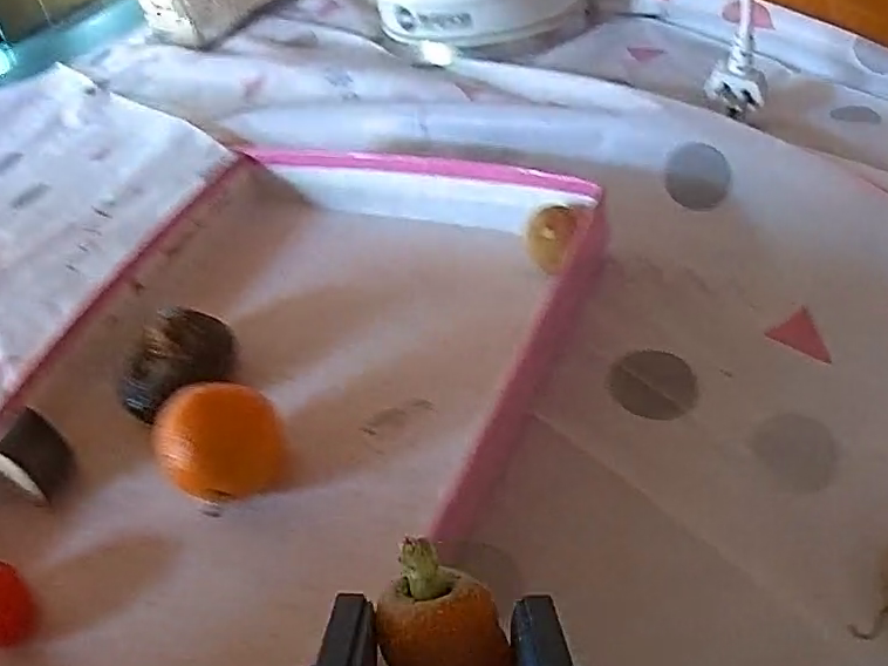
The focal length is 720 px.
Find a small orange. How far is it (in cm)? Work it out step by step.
Position in the image: (219, 443)
Edge pixels: (205, 382), (233, 500)
Apparent size = √((233 − 205)² + (500 − 382)²) = 121 px
Actual size ≈ 3.7 cm
Distance from the camera = focal length × actual size / apparent size = 720 × 3.7 / 121 = 22.0 cm
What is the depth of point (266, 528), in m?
0.23
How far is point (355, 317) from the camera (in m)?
0.28
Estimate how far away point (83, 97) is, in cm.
54.6
